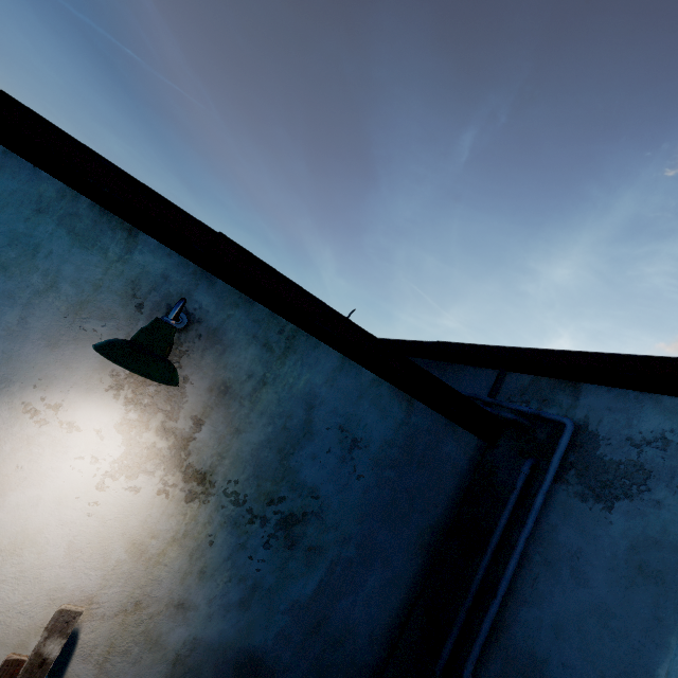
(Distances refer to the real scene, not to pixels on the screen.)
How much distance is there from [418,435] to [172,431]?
2031mm

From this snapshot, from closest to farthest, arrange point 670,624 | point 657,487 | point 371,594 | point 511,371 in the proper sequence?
1. point 670,624
2. point 657,487
3. point 371,594
4. point 511,371

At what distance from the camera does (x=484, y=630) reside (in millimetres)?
2430

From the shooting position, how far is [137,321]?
2.27 m

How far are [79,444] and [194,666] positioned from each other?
6.02 ft

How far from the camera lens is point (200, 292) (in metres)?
2.40

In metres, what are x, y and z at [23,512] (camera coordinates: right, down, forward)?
(-1.94, 1.07, 2.09)

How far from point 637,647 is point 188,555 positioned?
279cm

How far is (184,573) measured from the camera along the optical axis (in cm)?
242

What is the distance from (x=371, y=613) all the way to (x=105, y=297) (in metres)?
3.31

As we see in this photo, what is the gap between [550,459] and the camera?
2795 millimetres

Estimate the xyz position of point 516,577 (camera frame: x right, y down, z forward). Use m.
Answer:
(1.33, 1.80, 2.55)

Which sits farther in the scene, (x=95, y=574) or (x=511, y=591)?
(x=511, y=591)

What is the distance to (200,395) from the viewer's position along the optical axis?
2.42 m

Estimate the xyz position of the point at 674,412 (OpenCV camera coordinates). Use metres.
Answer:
(2.26, 0.50, 2.28)

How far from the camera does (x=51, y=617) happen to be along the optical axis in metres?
2.15

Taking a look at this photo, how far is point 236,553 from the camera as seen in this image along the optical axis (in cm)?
254

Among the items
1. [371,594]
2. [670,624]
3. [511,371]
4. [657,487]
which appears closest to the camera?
[670,624]

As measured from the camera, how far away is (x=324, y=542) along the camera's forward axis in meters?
2.79

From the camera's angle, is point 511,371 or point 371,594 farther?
point 511,371

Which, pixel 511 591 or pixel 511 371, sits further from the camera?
pixel 511 371

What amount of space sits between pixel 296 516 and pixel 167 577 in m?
0.96

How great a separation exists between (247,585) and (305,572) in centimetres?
46
